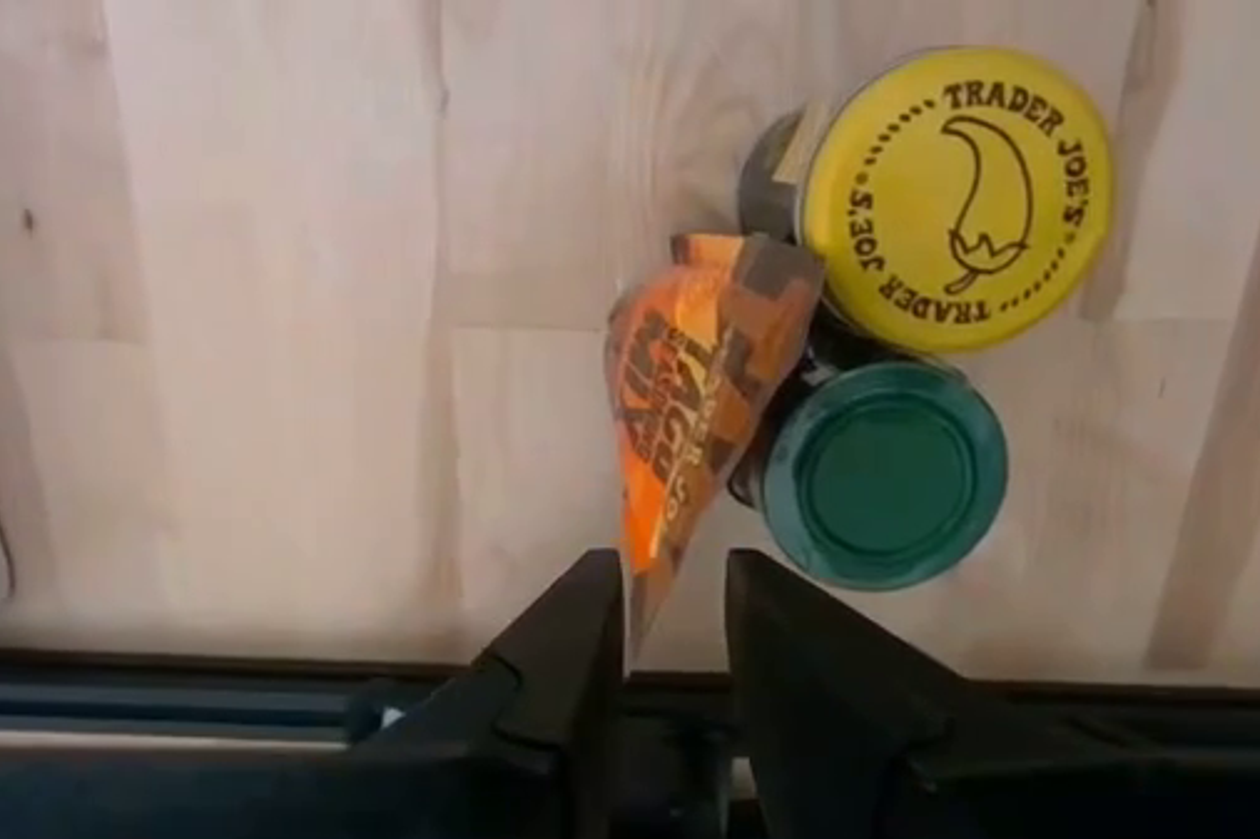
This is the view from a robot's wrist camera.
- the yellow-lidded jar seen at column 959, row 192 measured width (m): 0.046
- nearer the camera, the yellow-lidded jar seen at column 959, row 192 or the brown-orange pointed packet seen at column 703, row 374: yellow-lidded jar
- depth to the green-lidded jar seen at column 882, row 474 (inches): 5.5
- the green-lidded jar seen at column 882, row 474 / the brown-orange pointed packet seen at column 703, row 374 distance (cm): 3.8
